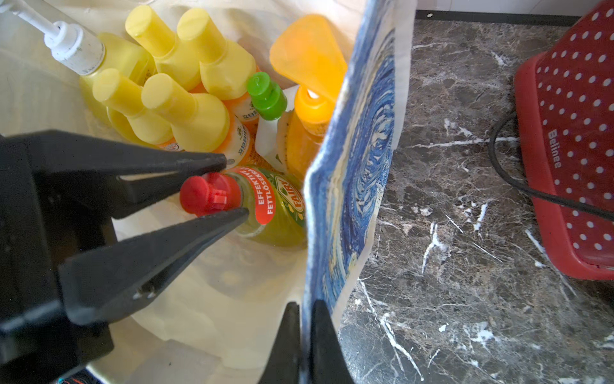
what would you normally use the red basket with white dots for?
it's normally used for holding or carrying things.
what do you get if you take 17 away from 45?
it's 28
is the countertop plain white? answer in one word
no
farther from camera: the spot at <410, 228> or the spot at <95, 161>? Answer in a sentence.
Between the spot at <95, 161> and the spot at <410, 228>, the one that lies farther from the camera is the spot at <410, 228>.
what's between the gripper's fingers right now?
the gripper has a yellow-green bottle with a red cap between its fingers.
